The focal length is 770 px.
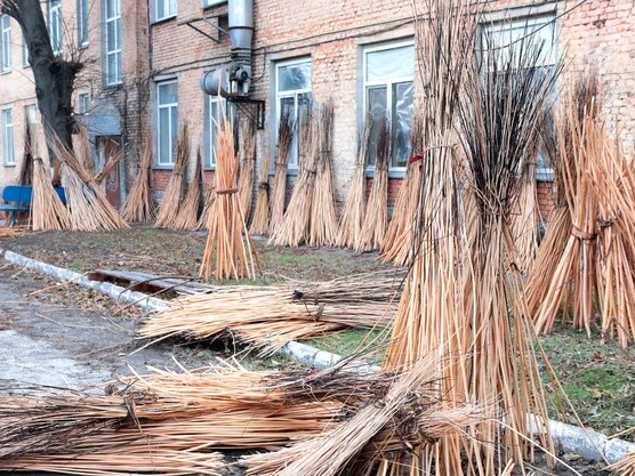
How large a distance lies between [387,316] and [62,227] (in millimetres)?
10264

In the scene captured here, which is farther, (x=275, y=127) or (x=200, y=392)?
(x=275, y=127)

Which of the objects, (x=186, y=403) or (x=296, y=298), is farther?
(x=296, y=298)

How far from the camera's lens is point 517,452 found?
321 cm

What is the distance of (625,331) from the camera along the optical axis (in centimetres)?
527

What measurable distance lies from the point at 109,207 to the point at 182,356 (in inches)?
376

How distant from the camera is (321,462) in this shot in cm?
279

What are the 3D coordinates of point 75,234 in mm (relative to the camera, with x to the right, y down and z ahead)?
(-4251, -60, 13574)

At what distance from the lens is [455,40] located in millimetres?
3196

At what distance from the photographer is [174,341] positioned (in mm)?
6019

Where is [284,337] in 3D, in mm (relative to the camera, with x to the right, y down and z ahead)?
(-235, 718, 5554)

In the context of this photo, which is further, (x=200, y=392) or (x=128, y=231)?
(x=128, y=231)

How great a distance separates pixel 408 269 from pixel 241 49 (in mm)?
12148

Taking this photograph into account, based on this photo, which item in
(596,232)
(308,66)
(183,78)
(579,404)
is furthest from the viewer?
(183,78)

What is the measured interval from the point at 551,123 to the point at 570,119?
6.44 feet

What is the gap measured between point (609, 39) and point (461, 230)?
6665 millimetres

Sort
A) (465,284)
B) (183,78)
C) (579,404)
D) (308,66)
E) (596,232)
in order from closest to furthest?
1. (465,284)
2. (579,404)
3. (596,232)
4. (308,66)
5. (183,78)

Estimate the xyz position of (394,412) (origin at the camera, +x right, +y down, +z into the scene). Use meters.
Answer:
(0.29, 0.65, 2.87)

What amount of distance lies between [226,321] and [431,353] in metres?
2.77

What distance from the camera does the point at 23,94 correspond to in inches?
1010

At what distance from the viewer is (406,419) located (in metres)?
2.86

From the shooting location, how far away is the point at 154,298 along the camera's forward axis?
726cm

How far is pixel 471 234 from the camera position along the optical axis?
3238 millimetres
